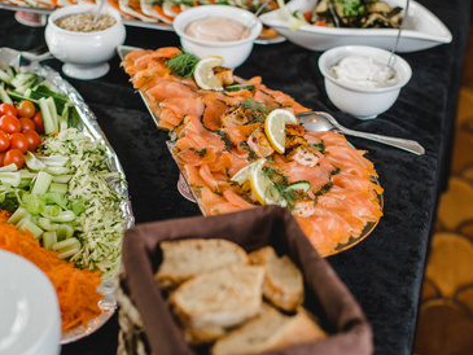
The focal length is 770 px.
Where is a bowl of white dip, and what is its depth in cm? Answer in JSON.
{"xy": [363, 79], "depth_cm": 120.3}
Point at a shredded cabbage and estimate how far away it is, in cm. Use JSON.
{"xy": [93, 200], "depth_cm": 94.6}
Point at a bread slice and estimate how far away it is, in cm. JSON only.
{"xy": [196, 259], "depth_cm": 71.2}
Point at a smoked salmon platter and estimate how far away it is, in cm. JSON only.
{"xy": [255, 150], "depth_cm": 97.9}
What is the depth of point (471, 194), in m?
1.684
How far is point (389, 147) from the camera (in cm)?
116.7
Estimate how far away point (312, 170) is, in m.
0.982
